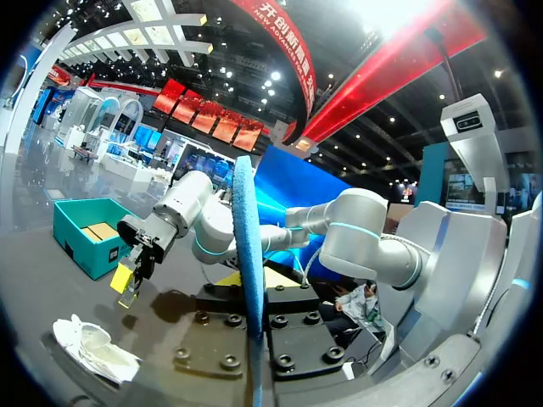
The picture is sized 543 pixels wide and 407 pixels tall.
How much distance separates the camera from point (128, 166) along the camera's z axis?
3.741 metres

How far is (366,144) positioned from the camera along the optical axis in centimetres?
604.8

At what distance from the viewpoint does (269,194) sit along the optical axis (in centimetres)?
234.1

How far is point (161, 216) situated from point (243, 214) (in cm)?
33.1

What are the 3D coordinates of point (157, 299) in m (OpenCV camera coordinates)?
(-0.362, 0.325, 0.459)

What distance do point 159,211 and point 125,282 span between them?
17.8 cm

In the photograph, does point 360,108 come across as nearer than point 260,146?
Yes

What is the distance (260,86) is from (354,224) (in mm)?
6221

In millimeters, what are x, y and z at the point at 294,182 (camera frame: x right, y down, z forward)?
(387, -265, 2335)

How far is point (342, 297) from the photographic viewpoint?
167.2 centimetres

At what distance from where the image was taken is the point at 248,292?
7.0 centimetres

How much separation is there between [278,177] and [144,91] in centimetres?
689.8

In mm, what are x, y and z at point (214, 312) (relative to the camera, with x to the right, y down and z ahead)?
(-24, 51, 70)

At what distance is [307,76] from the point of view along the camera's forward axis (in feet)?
11.932

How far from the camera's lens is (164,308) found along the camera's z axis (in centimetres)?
43.9

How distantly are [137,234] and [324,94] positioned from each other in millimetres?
5905

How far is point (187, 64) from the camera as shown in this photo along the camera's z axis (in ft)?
13.262

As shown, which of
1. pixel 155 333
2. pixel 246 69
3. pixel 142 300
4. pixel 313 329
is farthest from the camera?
pixel 246 69

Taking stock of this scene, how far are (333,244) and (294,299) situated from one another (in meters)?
0.287

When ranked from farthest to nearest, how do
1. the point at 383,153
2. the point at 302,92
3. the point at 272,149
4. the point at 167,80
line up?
the point at 383,153, the point at 167,80, the point at 302,92, the point at 272,149

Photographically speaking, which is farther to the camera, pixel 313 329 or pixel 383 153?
pixel 383 153

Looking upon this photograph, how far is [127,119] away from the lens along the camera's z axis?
399.7 centimetres

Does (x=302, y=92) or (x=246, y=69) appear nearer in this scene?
(x=302, y=92)
